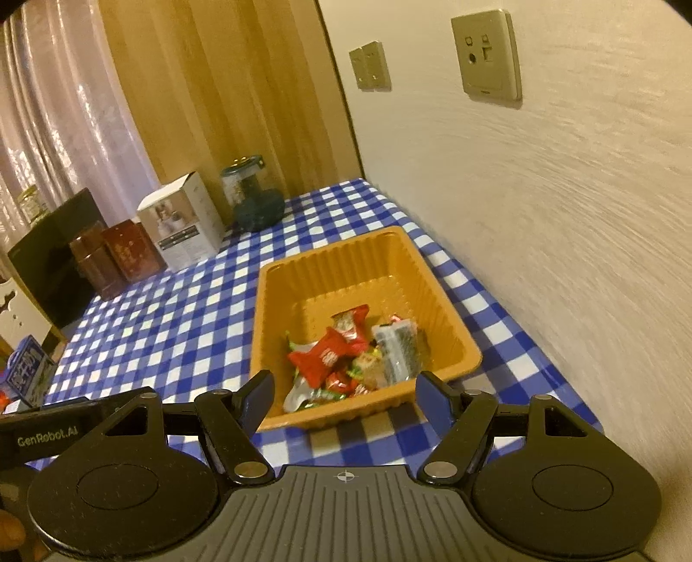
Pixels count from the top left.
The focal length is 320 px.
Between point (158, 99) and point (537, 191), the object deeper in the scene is point (158, 99).
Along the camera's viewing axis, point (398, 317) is 0.391 m out.
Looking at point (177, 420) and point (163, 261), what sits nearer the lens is point (177, 420).
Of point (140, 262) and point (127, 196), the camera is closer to point (140, 262).
